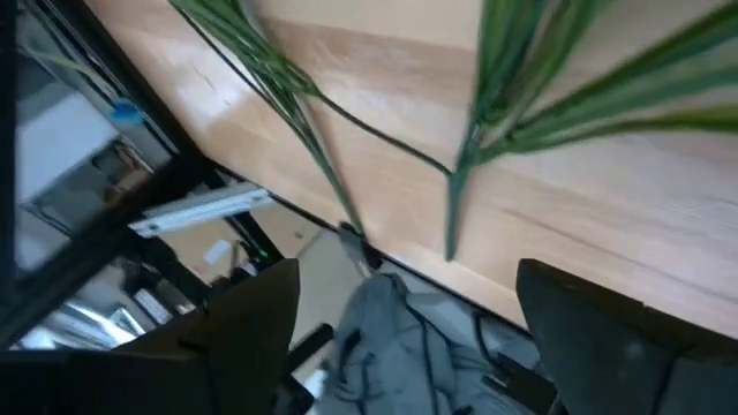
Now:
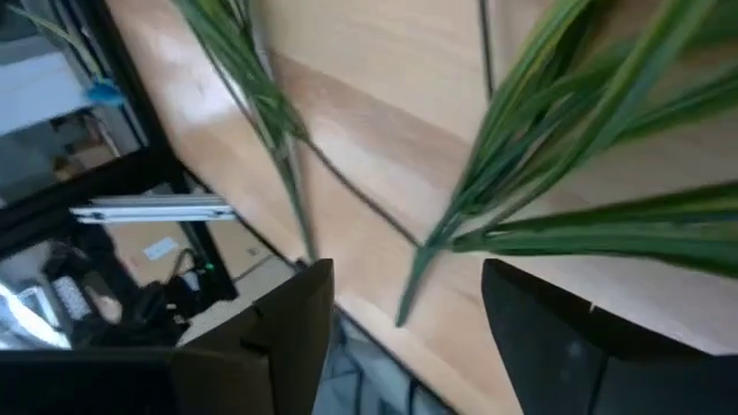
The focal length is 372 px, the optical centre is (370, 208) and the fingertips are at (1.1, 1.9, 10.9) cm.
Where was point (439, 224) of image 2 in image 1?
[464, 143]
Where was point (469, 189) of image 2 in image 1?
[484, 95]
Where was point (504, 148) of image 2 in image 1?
[510, 40]
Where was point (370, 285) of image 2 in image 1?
[417, 229]
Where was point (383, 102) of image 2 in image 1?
[380, 35]
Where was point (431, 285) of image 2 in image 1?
[471, 207]
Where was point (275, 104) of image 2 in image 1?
[277, 65]
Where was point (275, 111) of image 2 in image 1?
[279, 72]
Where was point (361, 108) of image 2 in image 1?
[361, 50]
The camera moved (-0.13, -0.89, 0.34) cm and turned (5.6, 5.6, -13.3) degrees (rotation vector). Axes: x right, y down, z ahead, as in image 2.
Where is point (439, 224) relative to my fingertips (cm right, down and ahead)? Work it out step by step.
Match in image 1: (464, 143)
Lens distortion: small
Corrected for the turn = (464, 143) rotated by (-5.6, -5.6, 13.3) degrees = (434, 199)
Shift in y = 199 - 224 = -25 px
Pixels from centre = 199 - 208 = -9 px
Depth = (focal length * move down - pixels from centre * move ahead) / shift = (372 * (-0.89) - (-9) * 0.34) / (-25) = (-331.08 - (-3.06)) / (-25) = -328.02 / (-25) = 13.1 cm
Right of the camera = (x - centre x) * depth / focal length = (439 - 370) * 13.1 / 372 = 2.4 cm
Down from the camera = (y - centre y) * depth / focal length = (224 - 208) * 13.1 / 372 = 0.6 cm
From the fingertips = (right, down, depth) - fingertips = (2.4, 0.6, 13.1) - (1.1, 1.9, 10.9) = (1.3, -1.3, 2.2) cm
Between the fingers? no
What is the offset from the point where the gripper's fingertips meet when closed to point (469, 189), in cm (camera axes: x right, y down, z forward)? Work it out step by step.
Match in image 1: (484, 95)
Lens distortion: small
Corrected for the turn = (484, 95) rotated by (-5.6, -5.6, 13.3) degrees = (461, 159)
Shift in y = 159 - 189 = -30 px
Pixels from centre = 159 - 208 = -49 px
Depth = (focal length * move down - pixels from centre * move ahead) / shift = (372 * (-0.89) - (-49) * 0.34) / (-30) = (-331.08 - (-16.66)) / (-30) = -314.42 / (-30) = 10.5 cm
Right of the camera = (x - centre x) * depth / focal length = (469 - 370) * 10.5 / 372 = 2.8 cm
Down from the camera = (y - centre y) * depth / focal length = (189 - 208) * 10.5 / 372 = -0.5 cm
From the fingertips = (right, down, depth) - fingertips = (2.8, -0.5, 10.5) - (1.1, 1.9, 10.9) = (1.7, -2.4, -0.4) cm
Between the fingers? no
